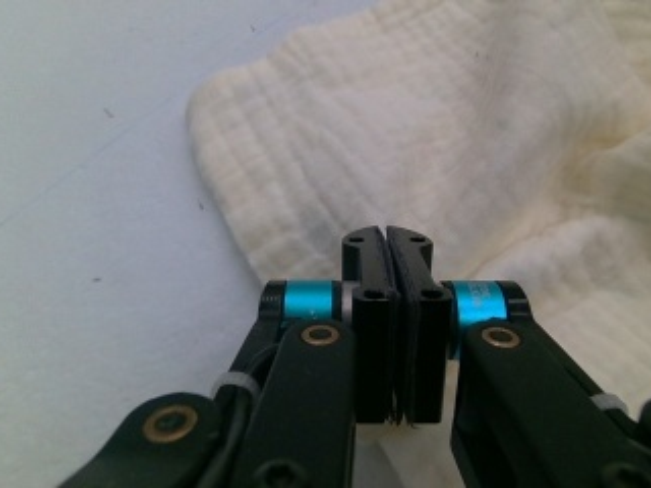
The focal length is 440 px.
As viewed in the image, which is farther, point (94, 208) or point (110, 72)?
point (110, 72)

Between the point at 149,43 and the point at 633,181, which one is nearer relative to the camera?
the point at 633,181

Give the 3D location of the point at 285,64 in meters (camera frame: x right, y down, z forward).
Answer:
(-0.015, -0.067, 0.165)

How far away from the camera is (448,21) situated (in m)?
0.173

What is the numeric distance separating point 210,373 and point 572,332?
0.095m

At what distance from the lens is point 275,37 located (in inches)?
7.02

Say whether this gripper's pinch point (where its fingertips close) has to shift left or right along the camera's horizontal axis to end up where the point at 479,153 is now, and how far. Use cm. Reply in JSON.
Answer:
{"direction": "right", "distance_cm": 3.1}

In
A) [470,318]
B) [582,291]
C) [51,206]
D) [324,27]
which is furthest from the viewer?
[324,27]

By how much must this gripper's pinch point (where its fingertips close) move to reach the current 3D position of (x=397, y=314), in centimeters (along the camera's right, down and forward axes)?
(0.0, 0.5, -3.2)

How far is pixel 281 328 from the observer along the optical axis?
82 mm

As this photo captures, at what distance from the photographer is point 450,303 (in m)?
0.076

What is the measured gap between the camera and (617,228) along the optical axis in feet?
0.369

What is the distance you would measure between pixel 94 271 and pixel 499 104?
137mm

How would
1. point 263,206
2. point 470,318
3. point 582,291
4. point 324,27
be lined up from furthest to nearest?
point 324,27 > point 263,206 > point 582,291 > point 470,318

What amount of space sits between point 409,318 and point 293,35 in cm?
13.5

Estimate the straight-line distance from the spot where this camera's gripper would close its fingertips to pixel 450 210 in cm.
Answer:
2.6

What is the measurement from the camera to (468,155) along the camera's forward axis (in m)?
0.127

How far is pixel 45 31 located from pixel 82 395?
0.507 ft

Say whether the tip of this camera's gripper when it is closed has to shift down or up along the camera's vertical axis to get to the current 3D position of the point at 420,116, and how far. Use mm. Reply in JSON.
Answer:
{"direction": "up", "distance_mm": 49}

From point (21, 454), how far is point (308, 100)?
0.438 ft

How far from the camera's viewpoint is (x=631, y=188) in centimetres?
11.5

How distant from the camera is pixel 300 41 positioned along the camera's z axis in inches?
6.63

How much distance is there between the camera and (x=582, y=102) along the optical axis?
0.128 metres

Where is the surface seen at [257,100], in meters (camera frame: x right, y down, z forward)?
(-0.024, -0.051, 0.159)

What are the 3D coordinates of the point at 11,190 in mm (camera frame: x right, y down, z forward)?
(-110, -19, 157)

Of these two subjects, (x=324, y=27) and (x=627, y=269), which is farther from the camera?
(x=324, y=27)
